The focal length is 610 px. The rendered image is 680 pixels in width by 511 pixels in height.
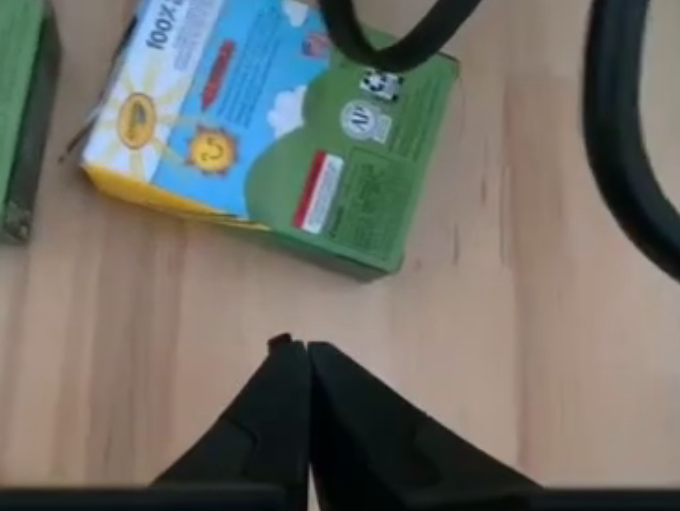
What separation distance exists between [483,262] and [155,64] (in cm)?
12.5

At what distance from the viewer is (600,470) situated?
0.21 metres

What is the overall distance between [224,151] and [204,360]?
0.07m

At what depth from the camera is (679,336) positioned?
0.23m

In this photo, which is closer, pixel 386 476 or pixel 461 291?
pixel 386 476

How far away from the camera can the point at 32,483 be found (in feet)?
0.55

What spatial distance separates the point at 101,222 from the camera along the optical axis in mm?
185

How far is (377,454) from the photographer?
6.7 cm

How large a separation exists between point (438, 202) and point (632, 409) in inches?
3.79

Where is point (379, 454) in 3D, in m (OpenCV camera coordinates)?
(0.004, 0.022, 0.067)

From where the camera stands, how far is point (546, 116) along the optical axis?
0.23m

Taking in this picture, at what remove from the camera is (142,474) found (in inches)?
6.89

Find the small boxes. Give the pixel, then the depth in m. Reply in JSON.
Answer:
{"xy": [267, 114], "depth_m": 0.177}

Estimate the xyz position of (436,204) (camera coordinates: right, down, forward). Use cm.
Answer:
(3.2, -1.7, 21.5)

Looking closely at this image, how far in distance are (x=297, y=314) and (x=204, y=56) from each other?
85 mm

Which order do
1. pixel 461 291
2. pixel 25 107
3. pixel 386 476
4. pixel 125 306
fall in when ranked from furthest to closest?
pixel 461 291
pixel 125 306
pixel 25 107
pixel 386 476

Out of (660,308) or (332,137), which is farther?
(660,308)

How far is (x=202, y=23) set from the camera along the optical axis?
0.18 m
